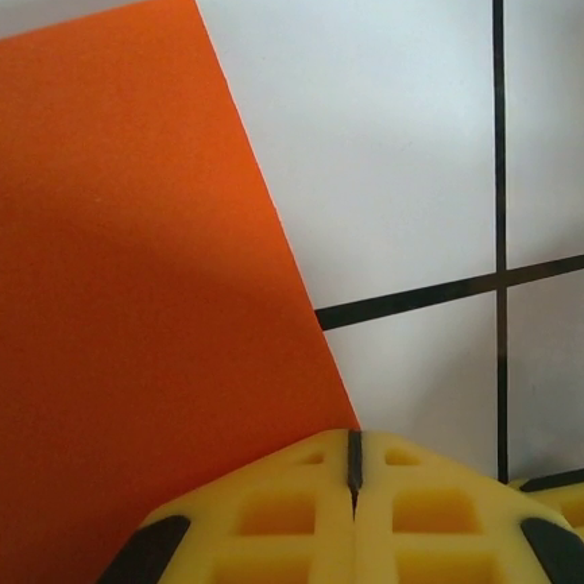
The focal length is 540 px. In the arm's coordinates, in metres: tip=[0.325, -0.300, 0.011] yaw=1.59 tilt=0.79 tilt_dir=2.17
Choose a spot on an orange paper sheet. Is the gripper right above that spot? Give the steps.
Orange paper sheet: pixel (123, 347)
Spot straight below the gripper: (345, 453)
Gap right in the picture ≈ -0.039 m
Gap up in the picture ≈ 0.025 m
Picture right, in the arm's axes = (cos(yaw), sin(yaw)) = (cos(1.59), sin(1.59)) = (-0.019, 1.000)
Picture up, in the arm's axes = (-sin(yaw), cos(yaw)) = (-1.000, -0.019)
Move = gap right * picture right + gap up * picture up = -0.039 * (-0.019, 1.000) + 0.025 * (-1.000, -0.019) = (-0.024, -0.039) m
Goal = tip + move = (0.325, -0.300) + (-0.024, -0.039) = (0.301, -0.339) m
Length of the move = sqrt((-0.024)^2 + (-0.039)^2) = 0.046 m
Lined up (within 0.02 m)? 0.046 >= 0.02, so no
